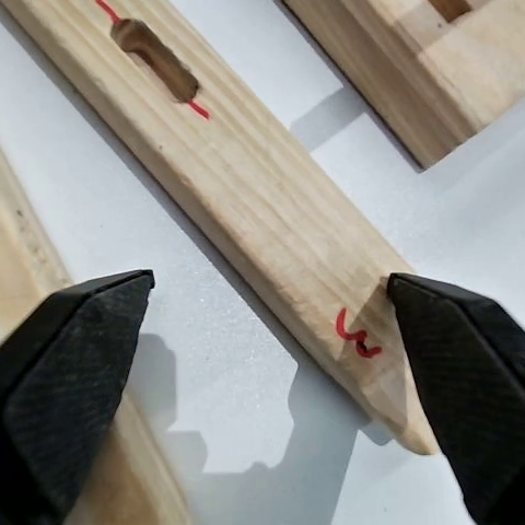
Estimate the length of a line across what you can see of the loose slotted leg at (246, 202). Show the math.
Actual size ≈ 4.4 cm
Edges: (208, 236), (305, 151)
Size in pixels = sqrt((305 - 208)^2 + (236 - 151)^2) = 129 px
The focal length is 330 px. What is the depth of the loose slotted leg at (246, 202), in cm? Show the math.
Distance = focal length * actual size / size in pixels = 330 * 4.4 / 129 = 11.3 cm
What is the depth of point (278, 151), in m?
0.111
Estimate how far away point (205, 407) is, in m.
0.105
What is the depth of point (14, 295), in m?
0.085
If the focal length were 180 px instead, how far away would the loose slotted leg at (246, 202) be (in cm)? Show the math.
Distance = focal length * actual size / size in pixels = 180 * 4.4 / 129 = 6.1 cm
